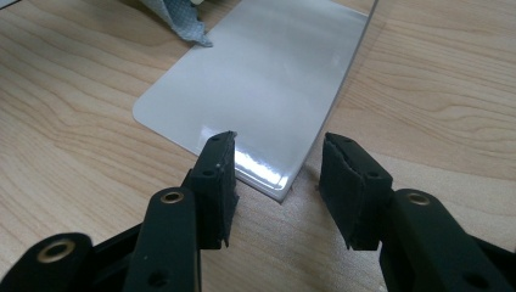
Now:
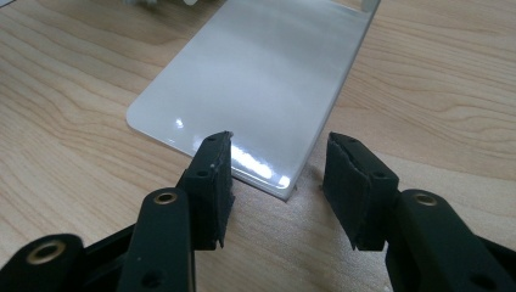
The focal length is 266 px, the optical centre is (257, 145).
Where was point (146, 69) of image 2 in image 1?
[141, 71]
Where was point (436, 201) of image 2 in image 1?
[429, 200]
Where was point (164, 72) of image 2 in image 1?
[160, 73]
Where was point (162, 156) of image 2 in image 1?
[157, 157]
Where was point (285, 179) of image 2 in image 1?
[282, 179]
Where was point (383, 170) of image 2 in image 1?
[377, 170]
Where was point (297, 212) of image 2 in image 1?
[292, 212]
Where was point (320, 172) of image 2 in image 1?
[316, 172]
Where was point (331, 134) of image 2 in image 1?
[327, 134]
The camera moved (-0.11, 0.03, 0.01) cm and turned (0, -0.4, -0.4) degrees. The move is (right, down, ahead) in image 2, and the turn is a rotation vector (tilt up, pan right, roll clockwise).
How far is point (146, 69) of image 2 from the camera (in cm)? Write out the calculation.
Same point in image 1: (141, 71)
Lens distortion: small
Without the rotation = (141, 71) rotated by (0, 0.4, 0.4) degrees = (144, 70)
Disparity in x = 144 − 146 = -2 px, too small to triangulate
Depth ≈ 14.2 cm
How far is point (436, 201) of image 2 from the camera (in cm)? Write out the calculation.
Same point in image 1: (429, 200)
Lens distortion: small
Without the rotation = (429, 200) rotated by (0, 0.4, 0.4) degrees = (431, 201)
Disparity in x = 431 − 436 = -5 px, too small to triangulate
Depth ≈ 6.2 cm
